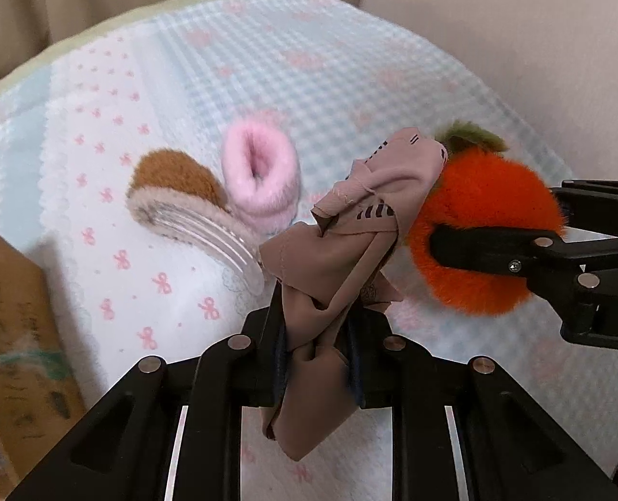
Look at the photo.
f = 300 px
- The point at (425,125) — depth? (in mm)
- Estimated at 286 millimetres.
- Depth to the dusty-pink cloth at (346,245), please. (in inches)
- Approximately 3.9 inches.
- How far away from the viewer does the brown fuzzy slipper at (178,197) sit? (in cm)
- Around 17.6 centimetres.
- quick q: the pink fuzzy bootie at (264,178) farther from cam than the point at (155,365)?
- Yes
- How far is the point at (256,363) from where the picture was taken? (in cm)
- 8.0 centimetres, roughly.
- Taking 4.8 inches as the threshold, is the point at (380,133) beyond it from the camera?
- Yes
